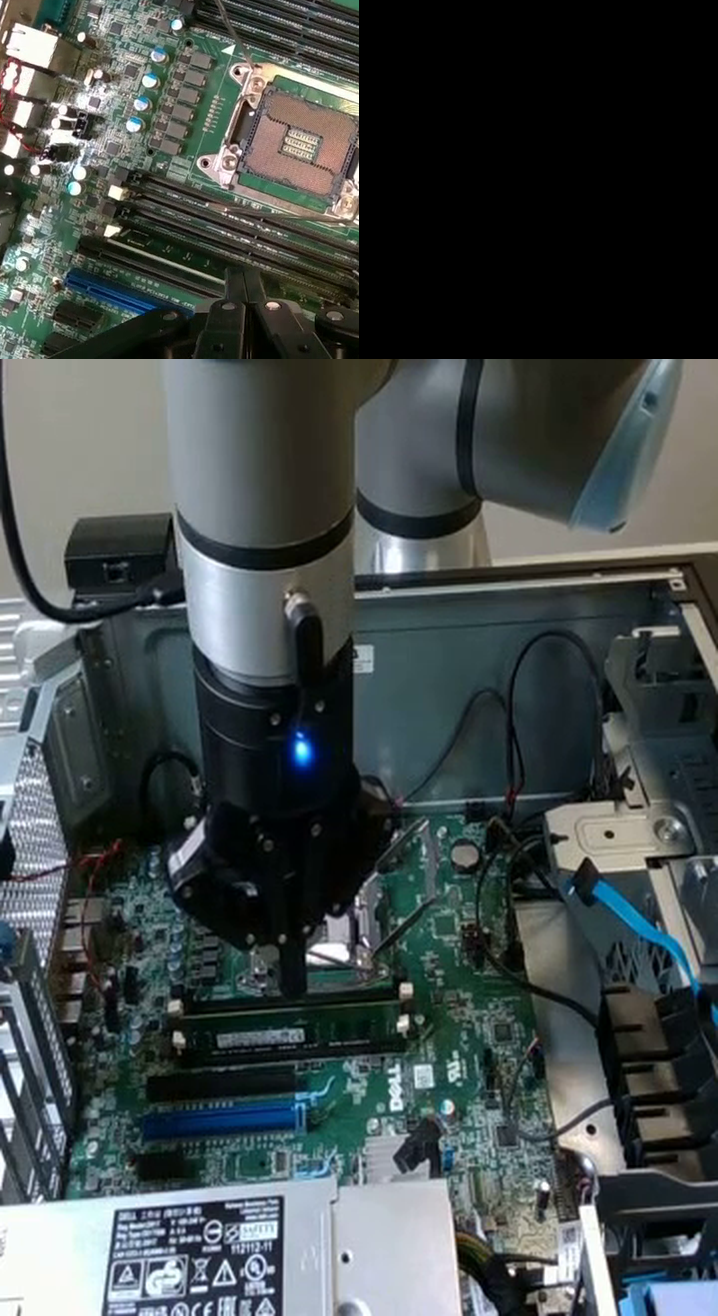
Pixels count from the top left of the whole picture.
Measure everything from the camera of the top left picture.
Side to side, the width of the CPU socket at (298, 144) is about 2.3 in.
